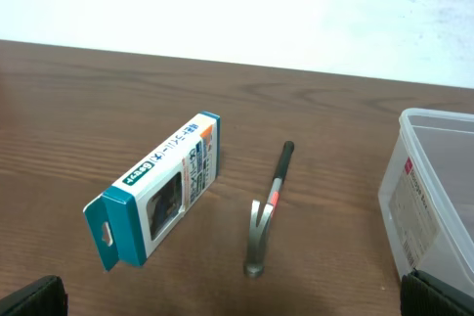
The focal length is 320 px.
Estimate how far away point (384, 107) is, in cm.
50.3
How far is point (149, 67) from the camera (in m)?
0.563
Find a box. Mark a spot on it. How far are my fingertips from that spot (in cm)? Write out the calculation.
Where the fingertips would meet: at (240, 289), depth ≈ 9.5 cm
Box: at (134, 214), depth ≈ 22.6 cm
Forward = object depth - fingertip depth = 22.6 - 9.5 = 13.1 cm
Right of the fingertips ≈ -7.7 cm
Down from the fingertips ≈ -0.7 cm
Straight-line distance = √(forward² + right² + down²) = √(13.1² + (-7.7)² + (-0.7)²) = 15.2 cm
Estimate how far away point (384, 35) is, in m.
0.535
